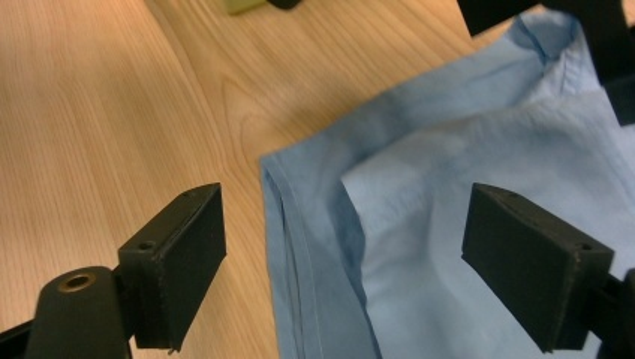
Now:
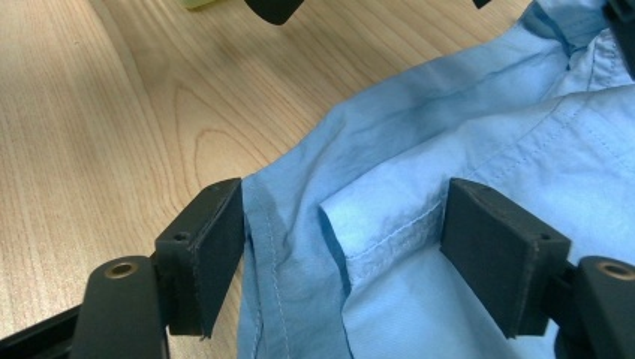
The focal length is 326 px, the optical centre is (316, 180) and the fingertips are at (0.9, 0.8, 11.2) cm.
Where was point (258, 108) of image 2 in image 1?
[290, 99]
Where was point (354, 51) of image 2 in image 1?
[367, 54]
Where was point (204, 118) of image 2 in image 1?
[247, 106]
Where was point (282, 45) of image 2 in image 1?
[308, 47]
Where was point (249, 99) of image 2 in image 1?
[282, 92]
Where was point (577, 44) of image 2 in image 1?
[550, 54]
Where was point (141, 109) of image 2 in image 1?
[196, 98]
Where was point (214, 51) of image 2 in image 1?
[252, 50]
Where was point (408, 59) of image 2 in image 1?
[413, 63]
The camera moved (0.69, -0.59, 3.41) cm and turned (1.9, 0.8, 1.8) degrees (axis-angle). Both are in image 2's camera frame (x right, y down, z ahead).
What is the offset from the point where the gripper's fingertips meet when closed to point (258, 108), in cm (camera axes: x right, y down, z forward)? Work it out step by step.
Match in image 1: (290, 99)
Lens distortion: small
With the camera's turn undone = (290, 99) rotated by (-1.9, -0.8, -1.8) degrees = (283, 111)
Disparity in x = 283 - 258 = 25 px
Pixels from centre = 283 - 316 = -33 px
Depth = (focal length * move right - pixels from centre * move ahead) / disparity = (326 * 0.69 - (-33) * 3.41) / 25 = (224.94 - (-112.53)) / 25 = 337.47 / 25 = 13.5 cm
Right of the camera = (x - centre x) * depth / focal length = (258 - 316) * 13.5 / 326 = -2.4 cm
Down from the camera = (y - centre y) * depth / focal length = (108 - 180) * 13.5 / 326 = -3.0 cm
Offset = (right, down, depth) - fingertips = (-2.4, -3.0, 13.5) - (0.9, 0.8, 11.2) = (-3.3, -3.8, 2.3) cm
If I closed now, would that point be between the fingertips? no
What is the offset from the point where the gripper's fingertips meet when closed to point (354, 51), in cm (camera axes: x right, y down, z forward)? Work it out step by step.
Match in image 1: (367, 54)
Lens distortion: small
With the camera's turn undone = (367, 54) rotated by (-1.9, -0.8, -1.8) degrees = (358, 65)
Disparity in y = 65 - 51 = 14 px
Pixels from centre = 65 - 180 = -115 px
Depth = (focal length * move down - pixels from centre * move ahead) / disparity = (326 * (-0.59) - (-115) * 3.41) / 14 = (-192.34 - (-392.15)) / 14 = 199.81 / 14 = 14.3 cm
Right of the camera = (x - centre x) * depth / focal length = (354 - 316) * 14.3 / 326 = 1.7 cm
Down from the camera = (y - centre y) * depth / focal length = (51 - 180) * 14.3 / 326 = -5.7 cm
Offset = (right, down, depth) - fingertips = (1.7, -5.7, 14.3) - (0.9, 0.8, 11.2) = (0.8, -6.5, 3.1) cm
If I closed now, would that point be between the fingertips? no
